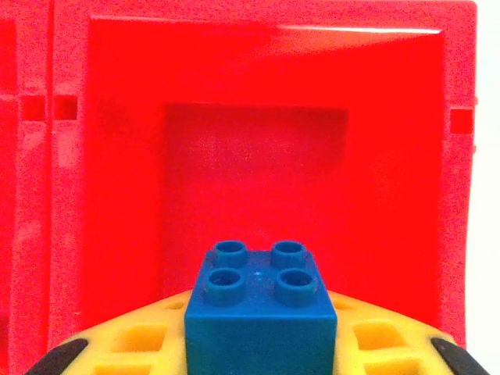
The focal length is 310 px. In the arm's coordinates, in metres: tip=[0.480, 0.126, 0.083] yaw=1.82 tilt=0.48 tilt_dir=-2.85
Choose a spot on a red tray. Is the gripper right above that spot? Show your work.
Red tray: at (31, 195)
Spot straight below the gripper: (252, 306)
Error right in the image: about -0.063 m
Error up in the image: about 0.033 m
Image right, in the arm's axes = (cos(yaw), sin(yaw)) = (cos(1.82), sin(1.82)) = (-0.247, 0.969)
Image up, in the arm's axes = (-sin(yaw), cos(yaw)) = (-0.969, -0.247)
Move = error right * image right + error up * image up = -0.063 * (-0.247, 0.969) + 0.033 * (-0.969, -0.247) = (-0.016, -0.069) m
Goal = tip + move = (0.480, 0.126) + (-0.016, -0.069) = (0.464, 0.057) m
Distance to move = sqrt((-0.016)^2 + (-0.069)^2) = 0.071 m
Lined up (within 0.02 m)? 0.071 >= 0.02, so no
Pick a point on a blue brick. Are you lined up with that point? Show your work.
Blue brick: at (260, 312)
Spot straight below the gripper: (252, 306)
Error right in the image: about 0.002 m
Error up in the image: about 0.010 m
Image right, in the arm's axes = (cos(yaw), sin(yaw)) = (cos(1.82), sin(1.82)) = (-0.247, 0.969)
Image up, in the arm's axes = (-sin(yaw), cos(yaw)) = (-0.969, -0.247)
Move = error right * image right + error up * image up = 0.002 * (-0.247, 0.969) + 0.010 * (-0.969, -0.247) = (-0.010, -0.001) m
Goal = tip + move = (0.480, 0.126) + (-0.010, -0.001) = (0.470, 0.125) m
Distance to move = sqrt((-0.010)^2 + (-0.001)^2) = 0.010 m
Lined up (within 0.02 m)? 0.010 < 0.02, so yes
